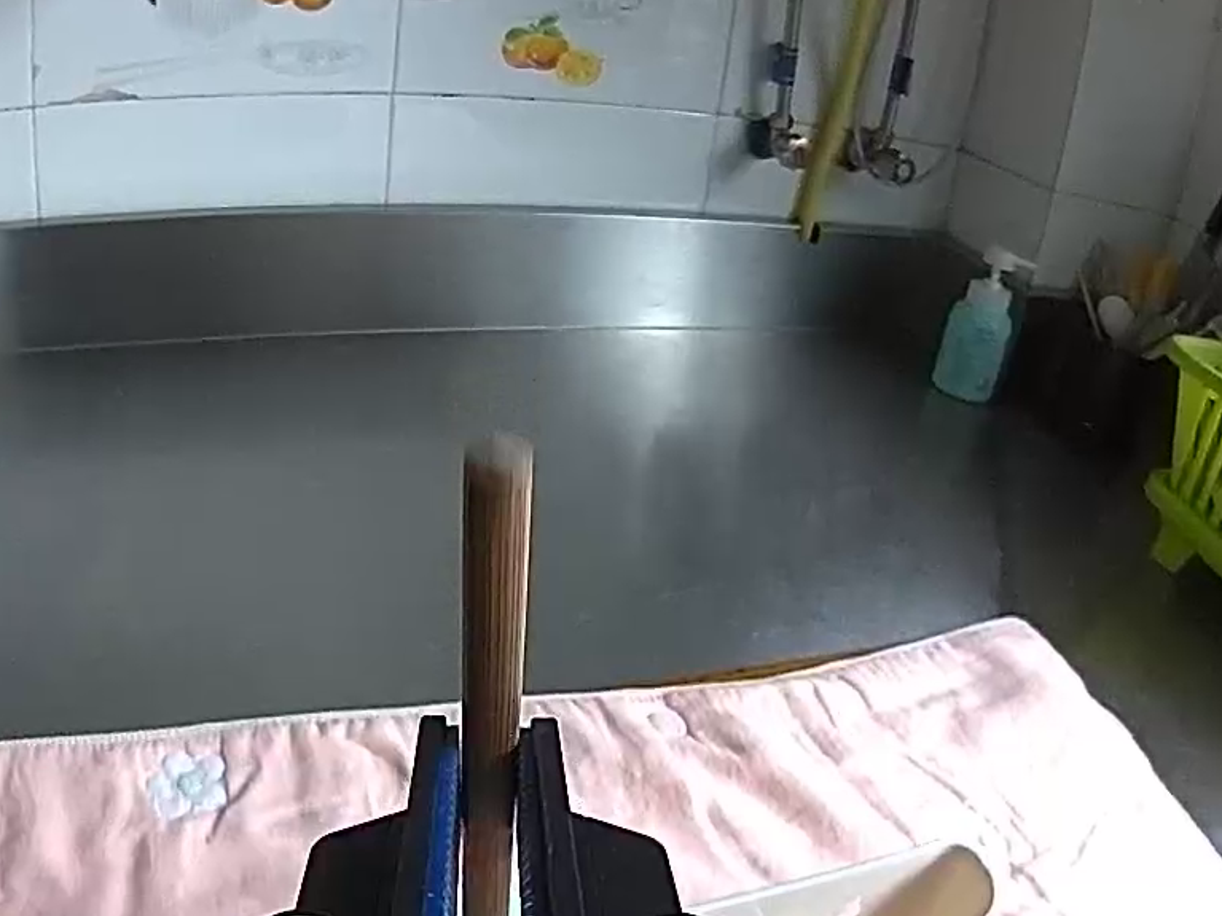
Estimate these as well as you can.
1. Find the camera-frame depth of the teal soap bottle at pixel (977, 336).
I'd estimate 913 millimetres.
